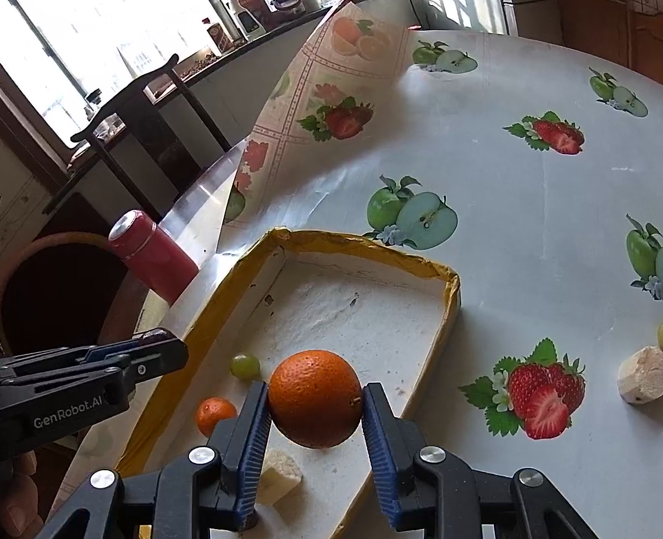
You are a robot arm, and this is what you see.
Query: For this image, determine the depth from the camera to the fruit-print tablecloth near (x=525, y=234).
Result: Somewhere near 10.0 inches.
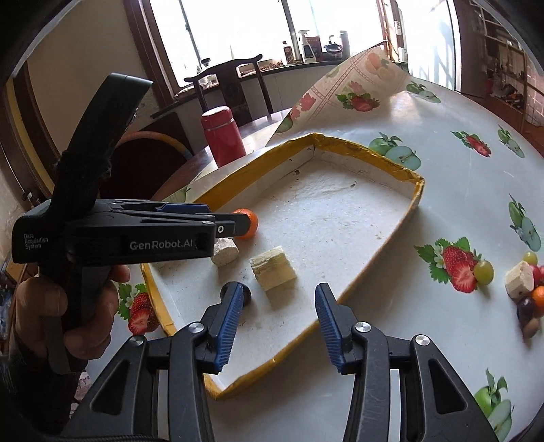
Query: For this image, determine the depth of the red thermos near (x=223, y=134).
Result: Somewhere near 14.3 inches.
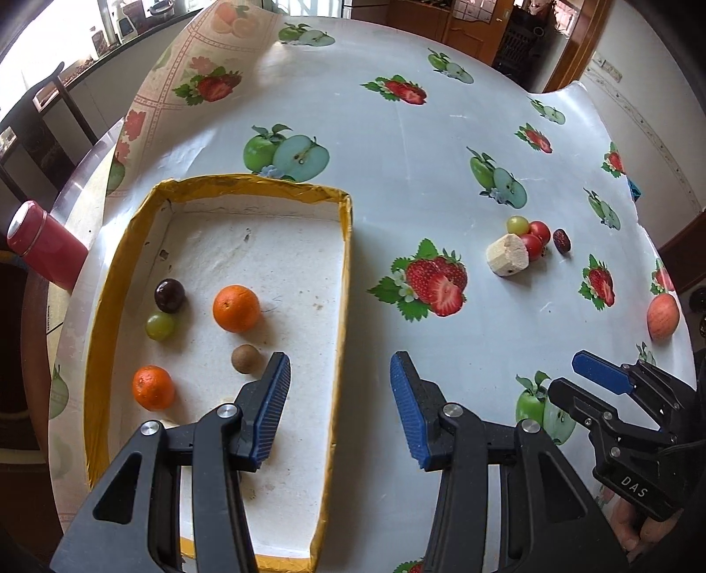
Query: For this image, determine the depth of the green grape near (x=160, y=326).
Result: Somewhere near 7.0 inches.
